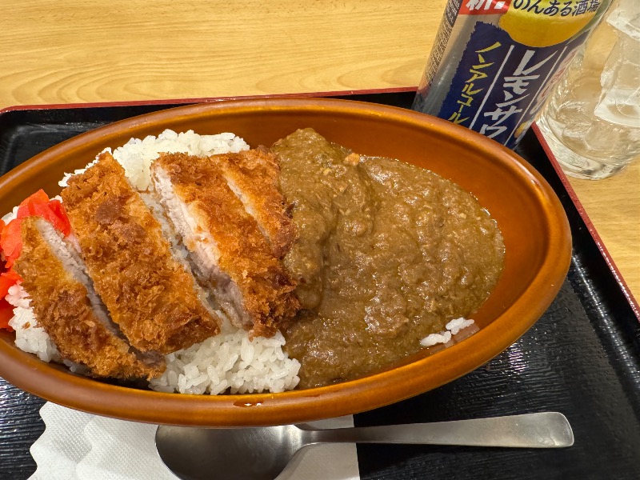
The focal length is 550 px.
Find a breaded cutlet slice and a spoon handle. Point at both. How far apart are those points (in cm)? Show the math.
Breaded cutlet slice: at (135, 263), depth ≈ 23.3 cm
Spoon handle: at (464, 431), depth ≈ 24.4 cm
Difference in the image plane ≈ 16.1 cm
Depth difference = 24.4 - 23.3 = 1.1 cm
Total distance = √(difference in the image plane² + depth difference²) = √(16.1² + 1.1²) = 16.1 cm
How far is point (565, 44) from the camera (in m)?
0.26
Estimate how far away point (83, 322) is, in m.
0.22
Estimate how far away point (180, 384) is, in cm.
23.7
